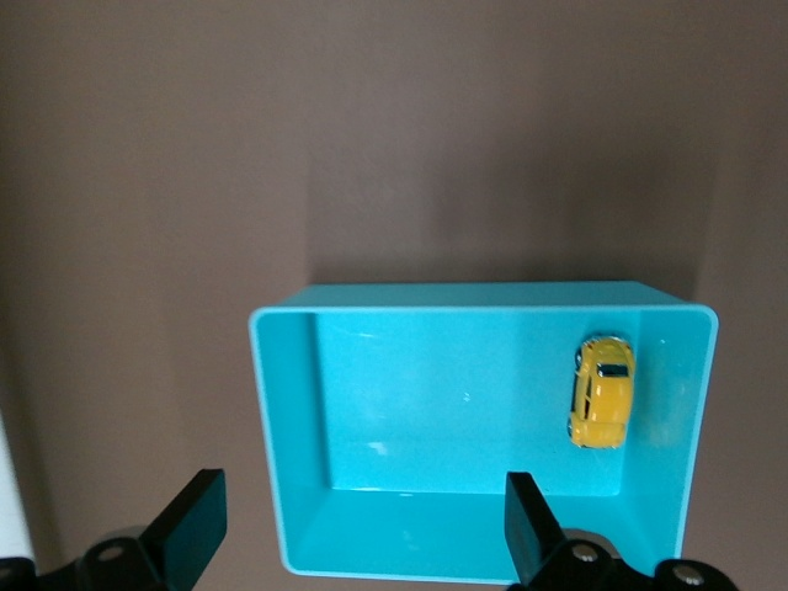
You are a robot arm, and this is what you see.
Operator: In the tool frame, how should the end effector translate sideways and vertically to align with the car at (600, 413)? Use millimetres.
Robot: 180 millimeters right and 53 millimeters down
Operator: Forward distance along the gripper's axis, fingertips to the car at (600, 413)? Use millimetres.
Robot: 232 millimeters
